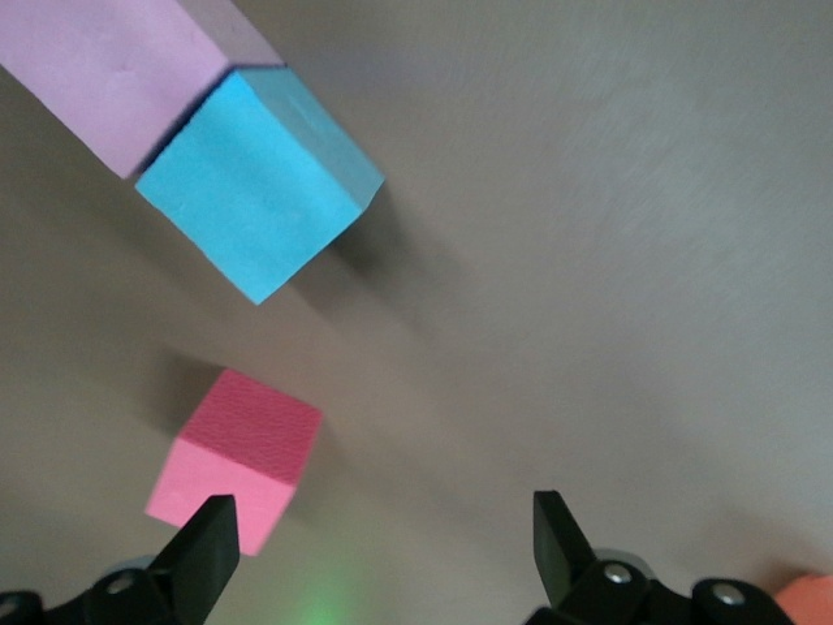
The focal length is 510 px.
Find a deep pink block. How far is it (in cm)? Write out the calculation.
Pixel: (244, 445)
Endpoints: (177, 436), (294, 489)
Apparent span = sqrt((294 - 177)^2 + (489 - 436)^2) = 128 px
Actual span ≈ 5.9 cm
Distance = focal length * actual span / apparent span = 510 * 5.9 / 128 = 23.5 cm
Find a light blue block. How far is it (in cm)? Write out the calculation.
Pixel: (262, 179)
Endpoints: (197, 113), (328, 241)
Apparent span = sqrt((328 - 197)^2 + (241 - 113)^2) = 183 px
Actual span ≈ 5.8 cm
Distance = focal length * actual span / apparent span = 510 * 5.8 / 183 = 16.2 cm
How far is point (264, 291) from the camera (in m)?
0.189
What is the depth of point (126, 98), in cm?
16.2
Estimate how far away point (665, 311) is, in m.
0.249
